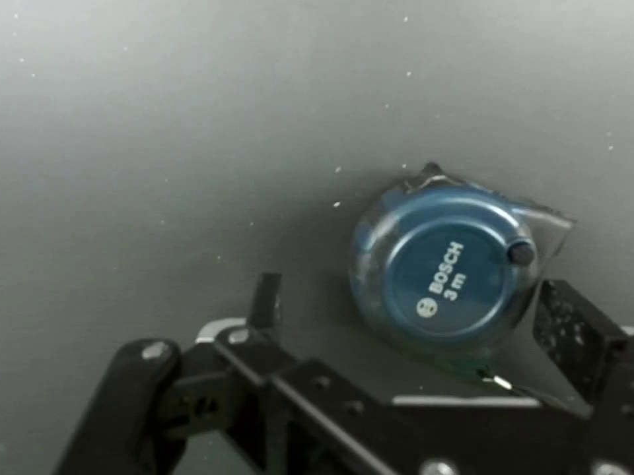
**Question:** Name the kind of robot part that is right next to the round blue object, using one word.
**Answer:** Gripper

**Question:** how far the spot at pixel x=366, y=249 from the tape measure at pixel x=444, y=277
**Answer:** 1.0 inches

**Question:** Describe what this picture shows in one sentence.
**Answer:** A blue Bosch 3 m tape measure lies on a plain grey surface, with the black jaws of a gripper reaching in from the bottom of the view.

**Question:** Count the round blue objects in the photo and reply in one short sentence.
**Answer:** There is one round blue object.

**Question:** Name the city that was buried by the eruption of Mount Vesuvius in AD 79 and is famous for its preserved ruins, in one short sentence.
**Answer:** The city was Pompeii.

